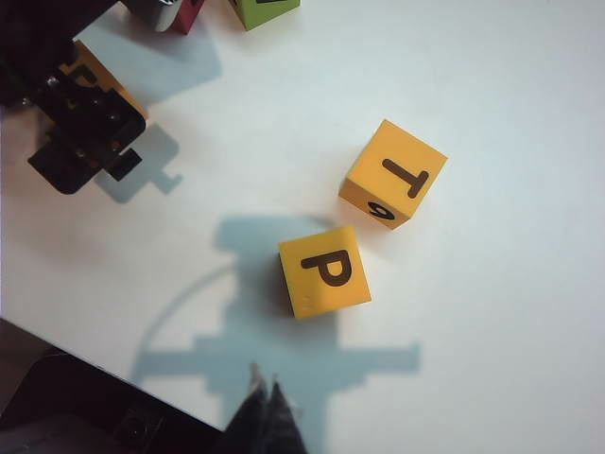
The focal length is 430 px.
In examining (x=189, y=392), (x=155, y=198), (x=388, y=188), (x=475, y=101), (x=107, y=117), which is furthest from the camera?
(x=475, y=101)

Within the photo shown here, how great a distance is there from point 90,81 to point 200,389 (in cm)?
22.4

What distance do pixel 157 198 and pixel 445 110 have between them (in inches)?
9.40

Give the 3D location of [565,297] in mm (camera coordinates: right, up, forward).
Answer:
(197, -55, 330)

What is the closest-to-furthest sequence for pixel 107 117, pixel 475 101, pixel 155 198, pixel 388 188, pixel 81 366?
pixel 107 117 < pixel 388 188 < pixel 155 198 < pixel 475 101 < pixel 81 366

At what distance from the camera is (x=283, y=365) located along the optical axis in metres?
0.312

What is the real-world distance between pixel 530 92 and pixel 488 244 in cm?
13.4

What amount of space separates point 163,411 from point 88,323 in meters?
0.685

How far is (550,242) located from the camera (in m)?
0.336

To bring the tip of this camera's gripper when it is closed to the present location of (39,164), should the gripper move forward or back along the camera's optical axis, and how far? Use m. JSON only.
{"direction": "forward", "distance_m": 0.133}

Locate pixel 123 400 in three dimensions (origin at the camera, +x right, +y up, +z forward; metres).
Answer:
(-0.384, -0.364, 0.899)

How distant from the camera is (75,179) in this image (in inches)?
9.24

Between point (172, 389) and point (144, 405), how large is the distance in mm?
688

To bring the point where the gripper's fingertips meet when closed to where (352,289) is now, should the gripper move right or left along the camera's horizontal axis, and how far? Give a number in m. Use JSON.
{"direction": "right", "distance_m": 0.037}

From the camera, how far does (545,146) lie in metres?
0.349

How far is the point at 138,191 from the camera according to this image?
12.89 inches

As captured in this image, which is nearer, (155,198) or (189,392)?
(189,392)

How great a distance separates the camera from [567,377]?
1.050 feet

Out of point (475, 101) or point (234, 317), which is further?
point (475, 101)

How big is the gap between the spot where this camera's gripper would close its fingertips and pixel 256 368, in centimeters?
22.7

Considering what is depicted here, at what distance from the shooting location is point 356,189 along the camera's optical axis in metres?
0.296

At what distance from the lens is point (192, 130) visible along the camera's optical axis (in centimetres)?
33.7

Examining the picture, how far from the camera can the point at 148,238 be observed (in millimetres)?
322

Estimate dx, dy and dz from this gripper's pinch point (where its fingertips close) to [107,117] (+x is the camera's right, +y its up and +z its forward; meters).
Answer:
(-0.093, 0.092, 0.123)

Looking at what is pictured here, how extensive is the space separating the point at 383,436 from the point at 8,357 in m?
1.038

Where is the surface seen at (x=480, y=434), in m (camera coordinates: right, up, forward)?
(0.124, -0.150, 0.311)

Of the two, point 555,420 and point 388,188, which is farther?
point 555,420
